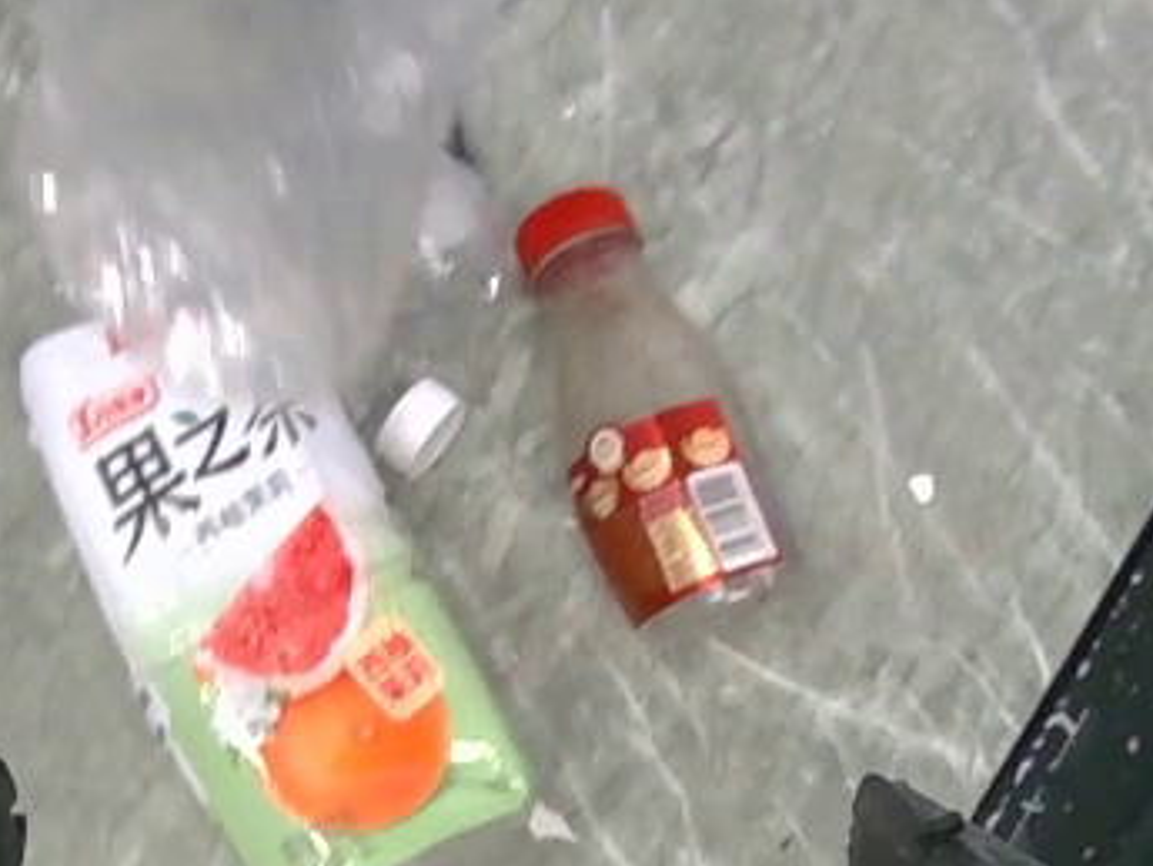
0.02 m: is the bottle at [663, 486] wider than that?
(A) No
(B) Yes
(B)

Estimate the distance that separates the bottle at [663, 486] and the white cap at [426, 412].
(A) 0.04 m
(B) 0.08 m
(C) 0.16 m
(B)

How far is the bottle at [663, 486] from me, looking through this camera?
(A) 1.63 m
(B) 1.05 m
(C) 0.67 m
(D) 0.43 m
(D)

